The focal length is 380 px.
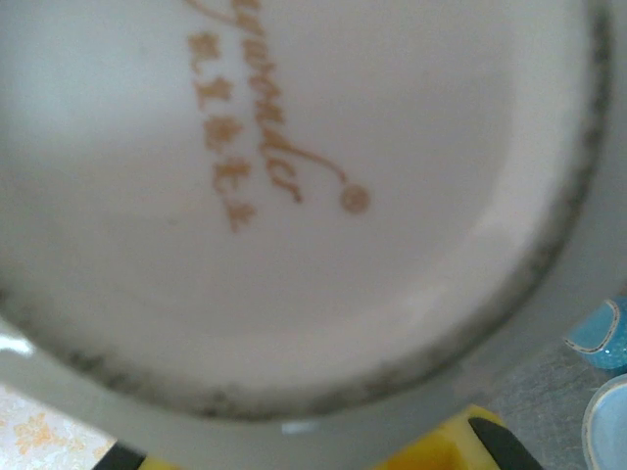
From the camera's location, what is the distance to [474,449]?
0.180 feet

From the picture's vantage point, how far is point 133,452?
0.174 feet

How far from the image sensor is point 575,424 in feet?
1.321

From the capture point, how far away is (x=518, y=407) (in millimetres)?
479

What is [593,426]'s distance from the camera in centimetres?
30.1

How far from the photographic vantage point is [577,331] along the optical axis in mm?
324
